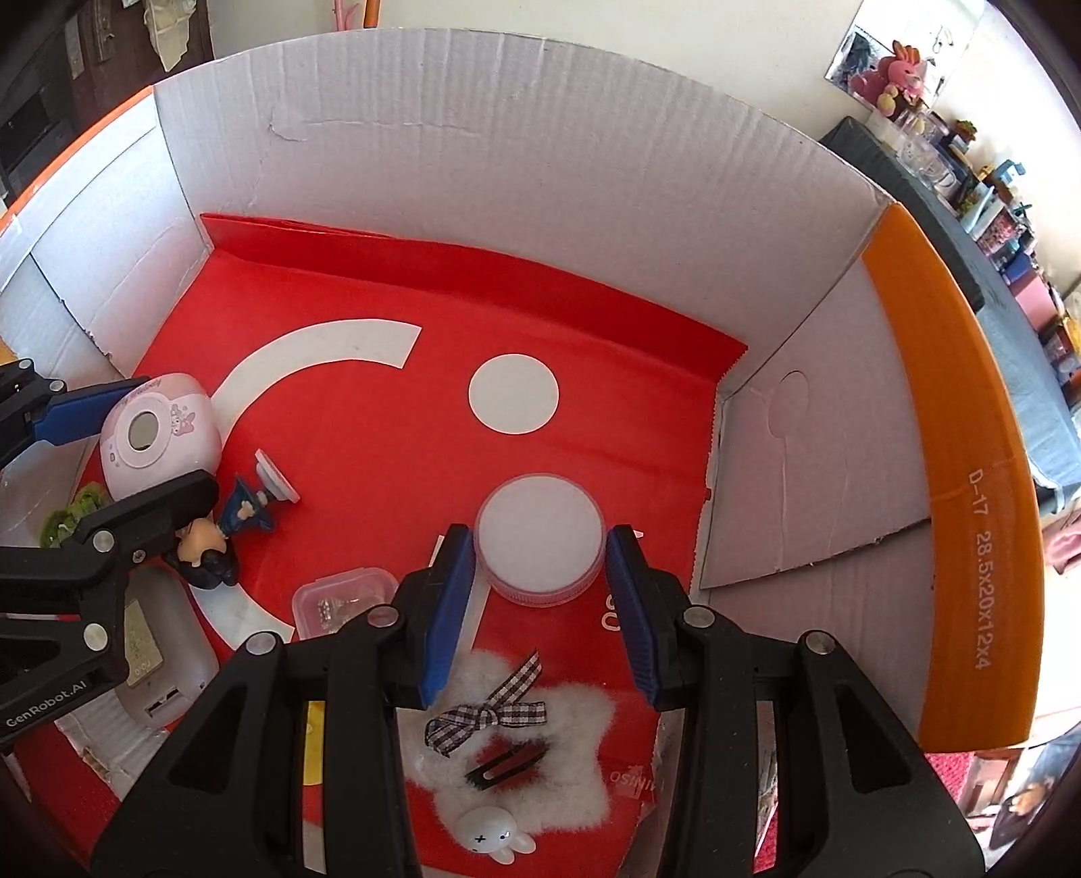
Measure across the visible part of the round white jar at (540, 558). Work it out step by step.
Actual size ≈ 3.6 cm
Opposite edges: (540, 473), (540, 607)
Size in pixels = 607 - 473 = 134 px
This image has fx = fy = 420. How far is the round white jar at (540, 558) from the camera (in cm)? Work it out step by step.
Depth = focal length * actual size / size in pixels = 420 * 3.6 / 134 = 11.3 cm
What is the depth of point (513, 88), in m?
0.078
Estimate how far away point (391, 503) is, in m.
0.116
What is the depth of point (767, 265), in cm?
9.8
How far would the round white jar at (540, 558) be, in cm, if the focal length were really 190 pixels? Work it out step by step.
Depth = focal length * actual size / size in pixels = 190 * 3.6 / 134 = 5.1 cm
